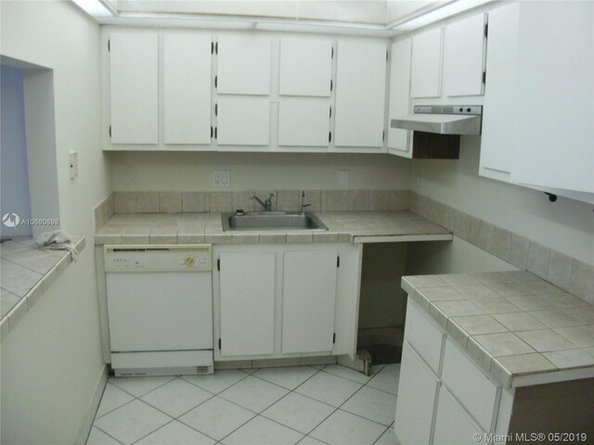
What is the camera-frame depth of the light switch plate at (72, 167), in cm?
239.7
